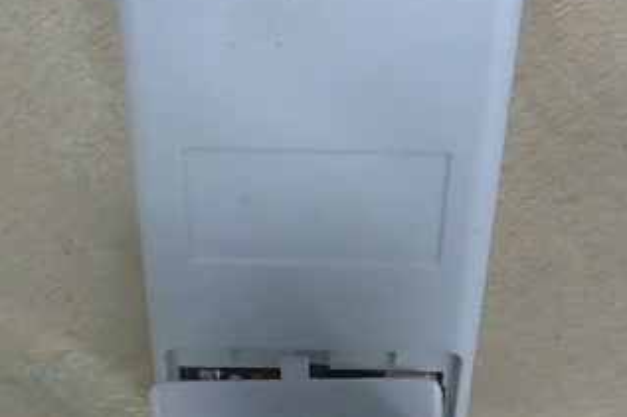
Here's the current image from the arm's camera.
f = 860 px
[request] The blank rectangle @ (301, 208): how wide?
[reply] 0.7 inches
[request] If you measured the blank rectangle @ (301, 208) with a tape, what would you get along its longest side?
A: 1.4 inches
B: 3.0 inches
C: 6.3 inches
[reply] A
